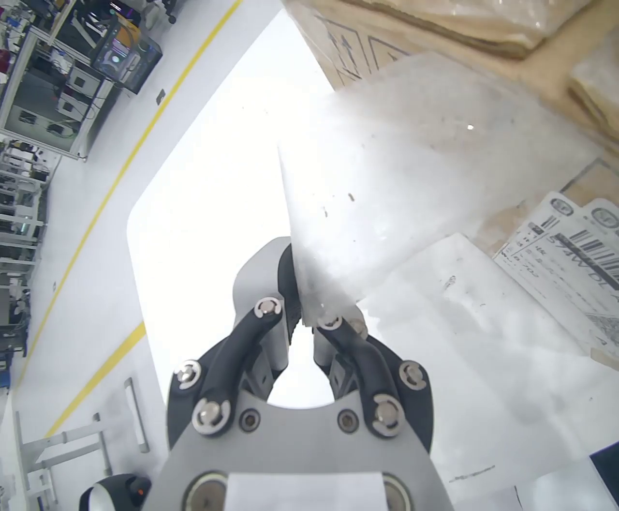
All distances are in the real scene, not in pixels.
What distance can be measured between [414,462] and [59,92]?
11.592ft

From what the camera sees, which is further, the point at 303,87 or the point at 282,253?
the point at 303,87

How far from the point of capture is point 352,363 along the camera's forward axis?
0.239 ft

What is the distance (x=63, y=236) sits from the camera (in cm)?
264.0

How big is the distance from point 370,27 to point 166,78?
2.46 metres

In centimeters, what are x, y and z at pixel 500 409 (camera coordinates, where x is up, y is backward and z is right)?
(-11.1, -15.6, 14.7)

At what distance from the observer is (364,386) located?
0.07 metres

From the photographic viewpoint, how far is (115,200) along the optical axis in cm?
194.4

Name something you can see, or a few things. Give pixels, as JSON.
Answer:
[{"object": "clear film", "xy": [411, 170]}]

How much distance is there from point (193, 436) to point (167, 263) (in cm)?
39.4

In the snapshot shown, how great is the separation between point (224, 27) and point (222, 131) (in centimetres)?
180.1

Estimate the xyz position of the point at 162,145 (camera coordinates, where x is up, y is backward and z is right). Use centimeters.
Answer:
(81.2, -163.6, -100.9)

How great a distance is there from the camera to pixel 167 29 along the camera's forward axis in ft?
6.34

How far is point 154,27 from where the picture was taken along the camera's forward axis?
2.11 m

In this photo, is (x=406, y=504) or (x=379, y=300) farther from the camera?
(x=379, y=300)

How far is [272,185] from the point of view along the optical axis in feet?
0.95

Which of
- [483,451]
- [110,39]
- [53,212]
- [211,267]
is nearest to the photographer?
[483,451]

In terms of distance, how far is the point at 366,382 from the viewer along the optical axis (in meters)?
0.07
